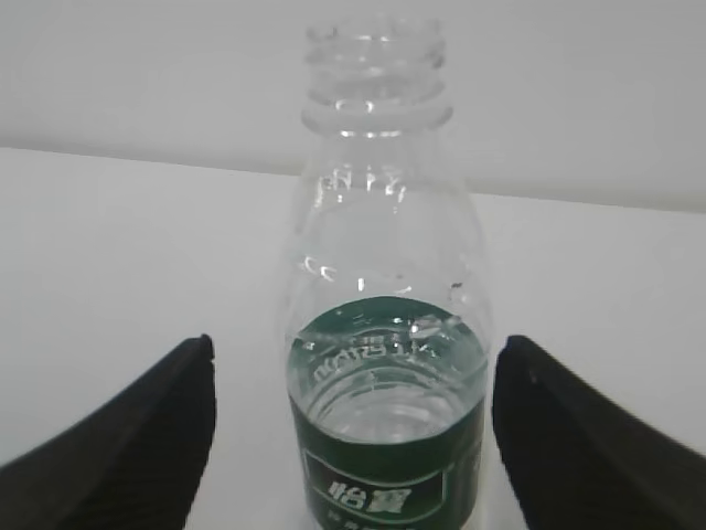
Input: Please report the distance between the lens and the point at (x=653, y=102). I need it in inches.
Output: Approximately 14.6 in
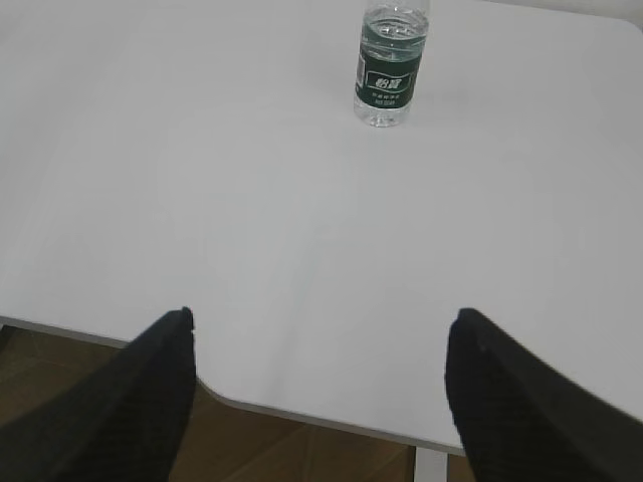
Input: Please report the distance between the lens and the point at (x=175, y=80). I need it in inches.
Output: Approximately 21.3 in
